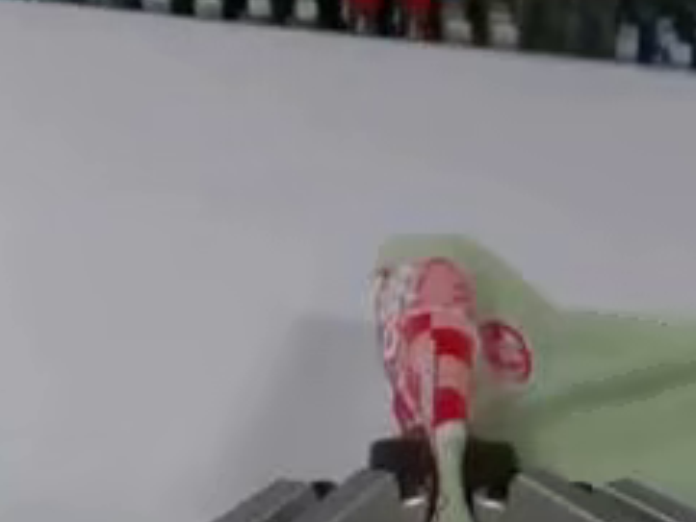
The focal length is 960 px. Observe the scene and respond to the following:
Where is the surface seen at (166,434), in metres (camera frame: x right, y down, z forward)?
(-0.047, 0.045, 0.254)

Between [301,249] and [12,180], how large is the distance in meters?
0.113

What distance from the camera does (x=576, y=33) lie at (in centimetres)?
126.0

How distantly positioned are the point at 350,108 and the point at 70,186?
148mm

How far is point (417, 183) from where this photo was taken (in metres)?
0.394

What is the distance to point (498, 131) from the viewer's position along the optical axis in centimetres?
45.2

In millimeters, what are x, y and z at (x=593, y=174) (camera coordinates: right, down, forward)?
(110, -39, 422)

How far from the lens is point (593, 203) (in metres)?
0.396

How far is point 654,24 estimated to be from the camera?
1469 mm

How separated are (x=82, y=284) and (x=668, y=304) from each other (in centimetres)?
20.1

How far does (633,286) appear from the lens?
342 millimetres

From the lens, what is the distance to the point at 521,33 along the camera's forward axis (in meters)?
1.433

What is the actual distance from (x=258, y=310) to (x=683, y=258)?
17.0 centimetres

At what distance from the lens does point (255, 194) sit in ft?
1.220

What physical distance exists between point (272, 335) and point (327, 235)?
0.066 metres

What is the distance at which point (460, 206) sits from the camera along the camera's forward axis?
0.382 m

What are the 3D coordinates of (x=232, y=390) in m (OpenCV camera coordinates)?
(-0.032, 0.036, 0.271)

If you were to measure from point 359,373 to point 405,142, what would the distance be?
17.2 cm
